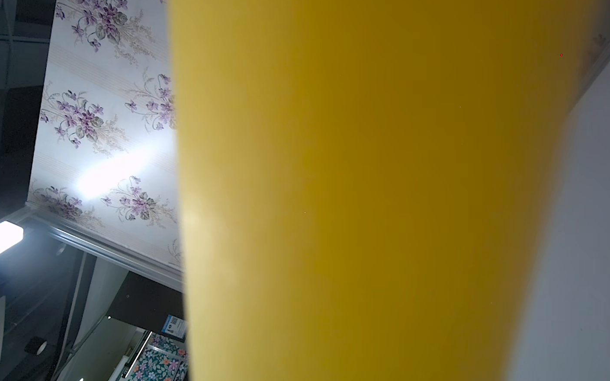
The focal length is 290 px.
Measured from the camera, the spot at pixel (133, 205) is 27 in away.
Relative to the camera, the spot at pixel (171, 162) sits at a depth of 26 in.
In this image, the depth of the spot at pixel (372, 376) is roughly 2 in.
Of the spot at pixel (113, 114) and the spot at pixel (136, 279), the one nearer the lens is the spot at pixel (113, 114).
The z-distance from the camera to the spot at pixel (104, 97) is 24 in.
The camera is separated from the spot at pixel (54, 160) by 26 in.
